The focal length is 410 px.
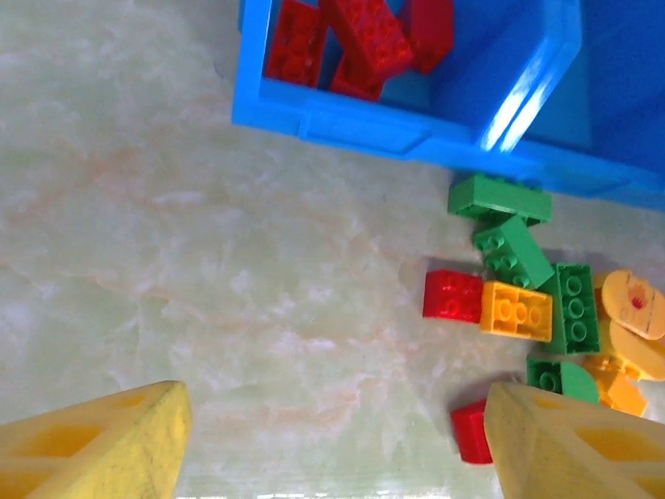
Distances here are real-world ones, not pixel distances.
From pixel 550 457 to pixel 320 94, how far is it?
198 mm

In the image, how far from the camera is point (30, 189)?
22.4 cm

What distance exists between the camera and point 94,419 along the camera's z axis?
0.07m

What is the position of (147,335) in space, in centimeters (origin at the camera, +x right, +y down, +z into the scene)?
(-10.4, 4.8, 22.8)

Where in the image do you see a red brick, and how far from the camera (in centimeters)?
(473, 431), 25.3 centimeters

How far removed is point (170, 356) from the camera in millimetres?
230

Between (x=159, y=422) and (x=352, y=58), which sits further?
(x=352, y=58)

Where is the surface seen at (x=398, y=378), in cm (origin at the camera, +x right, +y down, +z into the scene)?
(4.3, 8.4, 26.4)

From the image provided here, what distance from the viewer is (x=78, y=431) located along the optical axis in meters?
0.07

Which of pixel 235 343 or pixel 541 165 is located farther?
pixel 541 165

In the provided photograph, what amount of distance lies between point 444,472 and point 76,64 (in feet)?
1.12

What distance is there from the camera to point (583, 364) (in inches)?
11.95

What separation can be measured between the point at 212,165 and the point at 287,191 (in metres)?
0.05

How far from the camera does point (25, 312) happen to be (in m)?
0.21

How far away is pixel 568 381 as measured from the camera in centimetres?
26.3

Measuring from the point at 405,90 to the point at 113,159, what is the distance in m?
0.20

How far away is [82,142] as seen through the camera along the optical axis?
9.26 inches

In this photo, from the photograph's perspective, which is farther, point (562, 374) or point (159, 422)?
point (562, 374)
